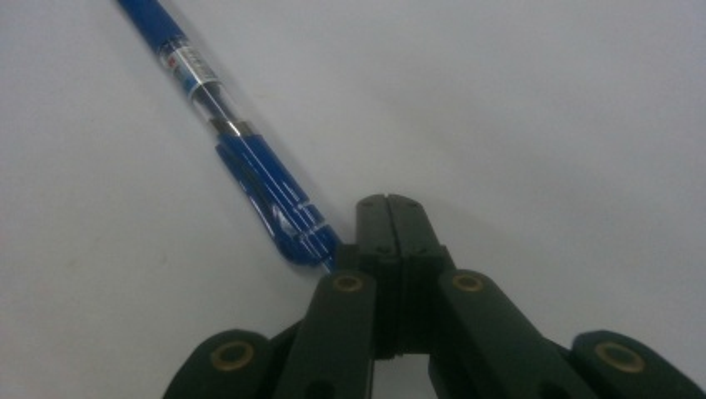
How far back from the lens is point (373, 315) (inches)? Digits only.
2.4

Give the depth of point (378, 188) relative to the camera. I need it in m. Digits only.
0.118

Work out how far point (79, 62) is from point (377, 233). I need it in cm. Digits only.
12.4

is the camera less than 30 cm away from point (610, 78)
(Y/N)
Y.

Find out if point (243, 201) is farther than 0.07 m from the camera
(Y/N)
Y.

